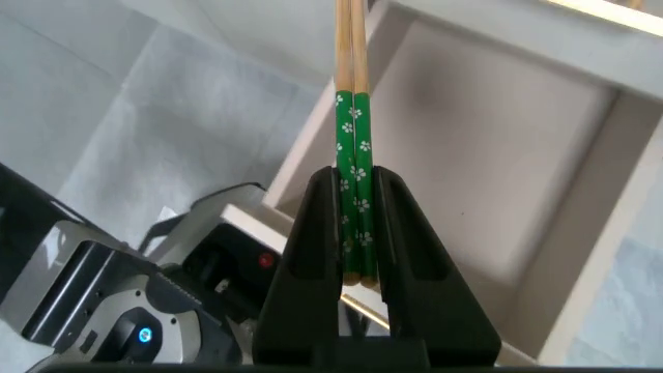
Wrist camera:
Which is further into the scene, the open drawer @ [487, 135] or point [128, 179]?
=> point [128, 179]
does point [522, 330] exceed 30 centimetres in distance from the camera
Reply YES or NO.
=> YES
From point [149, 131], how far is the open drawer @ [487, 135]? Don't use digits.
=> one hundred one centimetres
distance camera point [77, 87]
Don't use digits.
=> one hundred centimetres
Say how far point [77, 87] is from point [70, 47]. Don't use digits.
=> twelve centimetres
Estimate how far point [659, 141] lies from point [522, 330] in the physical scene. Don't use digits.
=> twenty-five centimetres
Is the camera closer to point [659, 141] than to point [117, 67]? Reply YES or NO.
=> YES
